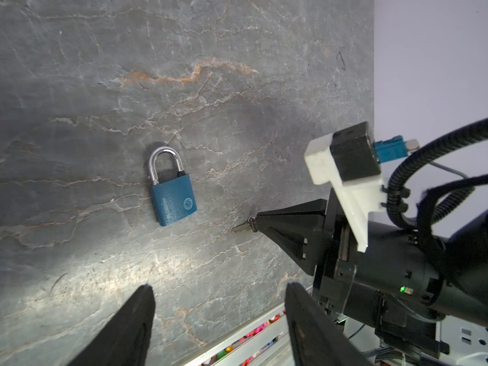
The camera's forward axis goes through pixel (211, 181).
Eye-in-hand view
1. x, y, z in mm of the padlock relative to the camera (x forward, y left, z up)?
(180, 37, -18)
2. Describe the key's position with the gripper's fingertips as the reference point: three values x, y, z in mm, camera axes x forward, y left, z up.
(158, -33, -2)
